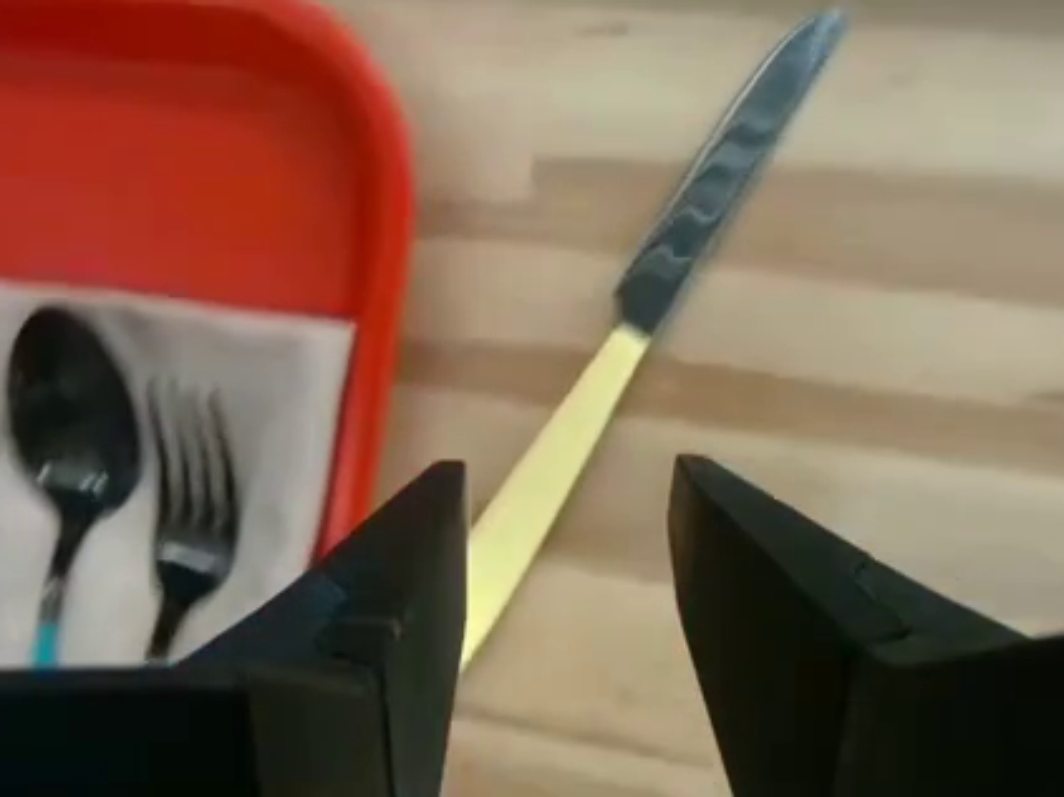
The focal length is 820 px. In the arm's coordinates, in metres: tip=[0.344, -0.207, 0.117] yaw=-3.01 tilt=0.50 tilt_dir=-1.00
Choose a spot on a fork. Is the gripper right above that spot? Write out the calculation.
Fork: at (195, 538)
Spot straight below the gripper: (625, 458)
Offset right in the picture ≈ -0.118 m
Offset up in the picture ≈ -0.024 m
Picture right, in the arm's axes = (cos(yaw), sin(yaw)) = (cos(-3.01), sin(-3.01)) = (-0.991, -0.131)
Picture up, in the arm's axes = (-sin(yaw), cos(yaw)) = (0.131, -0.991)
Move = offset right * picture right + offset up * picture up = -0.118 * (-0.991, -0.131) + (-0.024) * (0.131, -0.991) = (0.114, 0.039) m
Target = tip + move = (0.344, -0.207) + (0.114, 0.039) = (0.458, -0.168) m
Distance to move = sqrt(0.114^2 + 0.039^2) = 0.120 m
Lined up (within 0.02 m)? 0.120 >= 0.02, so no
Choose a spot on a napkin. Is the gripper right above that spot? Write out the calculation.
Napkin: at (255, 356)
Spot straight below the gripper: (625, 458)
Offset right in the picture ≈ -0.096 m
Offset up in the picture ≈ 0.027 m
Picture right, in the arm's axes = (cos(yaw), sin(yaw)) = (cos(-3.01), sin(-3.01)) = (-0.991, -0.131)
Picture up, in the arm's axes = (-sin(yaw), cos(yaw)) = (0.131, -0.991)
Move = offset right * picture right + offset up * picture up = -0.096 * (-0.991, -0.131) + 0.027 * (0.131, -0.991) = (0.099, -0.014) m
Target = tip + move = (0.344, -0.207) + (0.099, -0.014) = (0.443, -0.221) m
Distance to move = sqrt(0.099^2 + (-0.014)^2) = 0.100 m
Lined up (within 0.02 m)? 0.100 >= 0.02, so no
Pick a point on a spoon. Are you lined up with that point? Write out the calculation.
Spoon: at (71, 407)
Spot straight below the gripper: (625, 458)
Offset right in the picture ≈ -0.148 m
Offset up in the picture ≈ 0.012 m
Picture right, in the arm's axes = (cos(yaw), sin(yaw)) = (cos(-3.01), sin(-3.01)) = (-0.991, -0.131)
Picture up, in the arm's axes = (-sin(yaw), cos(yaw)) = (0.131, -0.991)
Move = offset right * picture right + offset up * picture up = -0.148 * (-0.991, -0.131) + 0.012 * (0.131, -0.991) = (0.148, 0.007) m
Target = tip + move = (0.344, -0.207) + (0.148, 0.007) = (0.492, -0.200) m
Distance to move = sqrt(0.148^2 + 0.007^2) = 0.148 m
Lined up (within 0.02 m)? 0.148 >= 0.02, so no
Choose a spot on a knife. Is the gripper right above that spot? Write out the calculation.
Knife: at (525, 508)
Spot straight below the gripper: (625, 458)
Offset right in the picture ≈ -0.026 m
Offset up in the picture ≈ -0.014 m
Picture right, in the arm's axes = (cos(yaw), sin(yaw)) = (cos(-3.01), sin(-3.01)) = (-0.991, -0.131)
Picture up, in the arm's axes = (-sin(yaw), cos(yaw)) = (0.131, -0.991)
Move = offset right * picture right + offset up * picture up = -0.026 * (-0.991, -0.131) + (-0.014) * (0.131, -0.991) = (0.024, 0.017) m
Target = tip + move = (0.344, -0.207) + (0.024, 0.017) = (0.368, -0.190) m
Distance to move = sqrt(0.024^2 + 0.017^2) = 0.029 m
Lined up (within 0.02 m)? 0.029 >= 0.02, so no
